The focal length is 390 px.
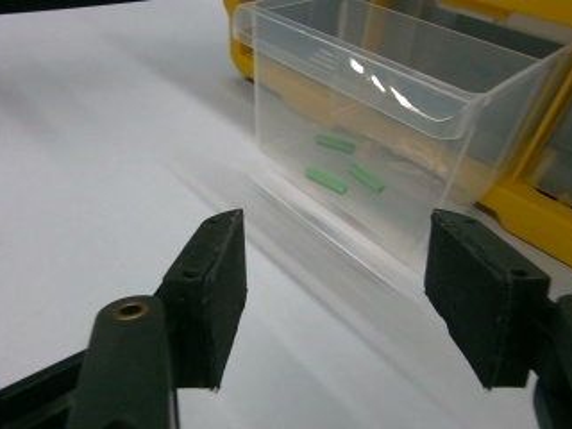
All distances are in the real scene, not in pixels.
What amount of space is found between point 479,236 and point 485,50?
0.17 metres

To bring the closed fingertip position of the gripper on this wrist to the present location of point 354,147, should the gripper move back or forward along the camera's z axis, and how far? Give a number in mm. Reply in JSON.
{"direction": "forward", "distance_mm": 57}

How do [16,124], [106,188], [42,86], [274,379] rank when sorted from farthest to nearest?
[42,86] > [16,124] > [106,188] > [274,379]

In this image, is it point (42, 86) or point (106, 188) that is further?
point (42, 86)

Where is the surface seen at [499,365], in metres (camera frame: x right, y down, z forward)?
(0.041, 0.029, 0.073)

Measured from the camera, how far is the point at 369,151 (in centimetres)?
16.3

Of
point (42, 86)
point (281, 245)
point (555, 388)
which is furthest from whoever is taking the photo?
point (42, 86)

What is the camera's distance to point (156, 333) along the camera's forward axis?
2.44 inches

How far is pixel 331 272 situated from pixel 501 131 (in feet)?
0.33

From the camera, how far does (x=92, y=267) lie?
18.8 cm

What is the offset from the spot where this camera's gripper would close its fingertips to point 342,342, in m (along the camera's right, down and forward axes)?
(0.010, 0.048, 0.053)

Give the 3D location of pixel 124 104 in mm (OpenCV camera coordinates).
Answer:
(-126, -86, 309)

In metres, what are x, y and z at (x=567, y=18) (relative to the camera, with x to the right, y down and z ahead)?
(0.126, -0.088, 0.166)

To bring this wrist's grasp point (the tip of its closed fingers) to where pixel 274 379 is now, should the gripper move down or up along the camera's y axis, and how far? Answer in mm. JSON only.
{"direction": "down", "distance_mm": 58}

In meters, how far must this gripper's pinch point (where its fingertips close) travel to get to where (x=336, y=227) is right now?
0.11

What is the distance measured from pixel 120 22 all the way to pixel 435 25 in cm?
38.7

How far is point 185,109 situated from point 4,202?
0.458 ft

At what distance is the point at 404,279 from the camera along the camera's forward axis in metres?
0.19

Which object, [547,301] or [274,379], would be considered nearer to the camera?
[547,301]

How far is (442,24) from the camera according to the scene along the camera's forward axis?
21.8cm

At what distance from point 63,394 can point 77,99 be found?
0.30 m

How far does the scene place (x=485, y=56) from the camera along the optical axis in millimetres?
205

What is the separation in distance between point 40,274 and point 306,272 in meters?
0.12

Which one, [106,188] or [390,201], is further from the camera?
[106,188]

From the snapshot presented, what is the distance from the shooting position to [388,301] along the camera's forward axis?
0.597 feet

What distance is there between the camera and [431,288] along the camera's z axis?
102 millimetres

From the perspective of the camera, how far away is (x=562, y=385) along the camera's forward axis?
60 mm
